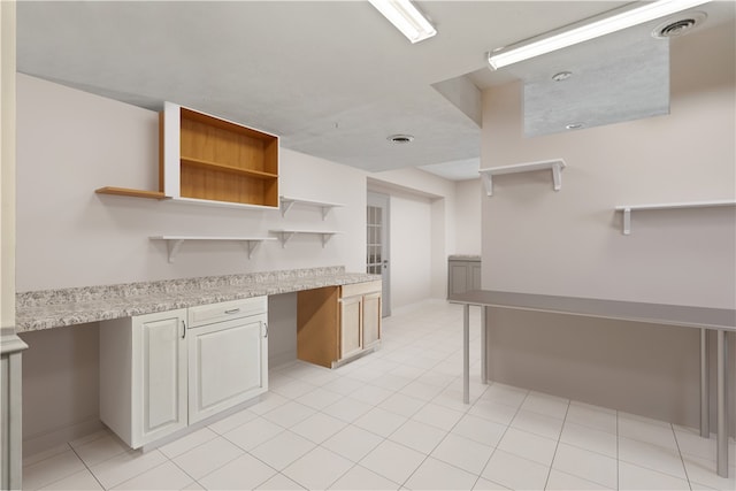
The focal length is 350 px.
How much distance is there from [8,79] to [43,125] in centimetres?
141

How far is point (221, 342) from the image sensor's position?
7.92ft

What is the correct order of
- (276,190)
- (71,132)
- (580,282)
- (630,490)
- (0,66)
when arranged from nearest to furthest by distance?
(0,66), (630,490), (71,132), (580,282), (276,190)

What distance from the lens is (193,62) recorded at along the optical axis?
2.16 m

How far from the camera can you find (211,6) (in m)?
1.67

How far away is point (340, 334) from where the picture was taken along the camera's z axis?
3.43 metres

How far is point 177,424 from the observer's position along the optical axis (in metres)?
2.17

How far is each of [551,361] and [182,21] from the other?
337 cm

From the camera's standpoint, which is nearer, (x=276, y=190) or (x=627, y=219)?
(x=627, y=219)

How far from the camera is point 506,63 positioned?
212 cm

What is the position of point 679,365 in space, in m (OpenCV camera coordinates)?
(2.10, 0.81, 2.34)

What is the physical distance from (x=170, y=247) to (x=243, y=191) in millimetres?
808

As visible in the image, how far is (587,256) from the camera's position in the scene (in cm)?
264

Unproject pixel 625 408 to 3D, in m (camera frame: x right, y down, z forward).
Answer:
(1.87, 1.19, 2.52)

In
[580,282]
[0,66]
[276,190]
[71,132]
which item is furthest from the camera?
[276,190]

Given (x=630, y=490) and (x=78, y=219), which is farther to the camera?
(x=78, y=219)

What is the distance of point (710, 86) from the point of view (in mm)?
2199

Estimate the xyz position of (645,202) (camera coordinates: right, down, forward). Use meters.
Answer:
(1.93, -0.30, 2.41)

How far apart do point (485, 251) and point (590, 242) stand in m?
0.81

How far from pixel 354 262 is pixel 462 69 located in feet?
9.08

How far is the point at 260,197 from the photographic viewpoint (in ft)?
10.8

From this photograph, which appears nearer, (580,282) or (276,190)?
(580,282)

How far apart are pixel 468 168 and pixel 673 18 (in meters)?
4.05
